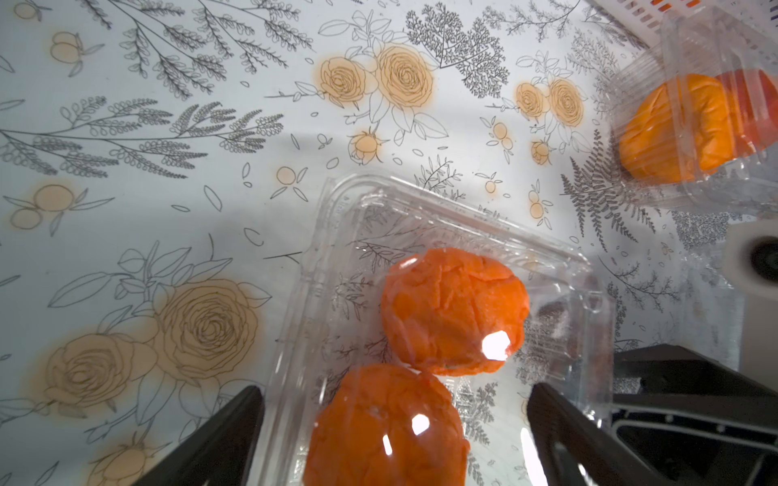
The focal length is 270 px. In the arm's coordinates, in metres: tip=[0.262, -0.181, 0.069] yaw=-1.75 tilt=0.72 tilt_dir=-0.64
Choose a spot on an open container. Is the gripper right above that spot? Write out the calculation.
Open container: pixel (332, 209)
Going straight down, the gripper lands at: (355, 359)
Error right in the image ≈ -0.016 m
Error up in the image ≈ 0.074 m
Image right, in the arm's axes = (cos(yaw), sin(yaw)) = (cos(-1.75), sin(-1.75)) = (-0.178, -0.984)
Image up, in the arm's axes = (-sin(yaw), cos(yaw)) = (0.984, -0.178)
Move = error right * image right + error up * image up = -0.016 * (-0.178, -0.984) + 0.074 * (0.984, -0.178) = (0.076, 0.003) m
Target = tip + move = (0.262, -0.181) + (0.076, 0.003) = (0.338, -0.178) m
Length of the move = sqrt(0.076^2 + 0.003^2) = 0.076 m
Lined up (within 0.02 m)? 0.076 >= 0.02, so no
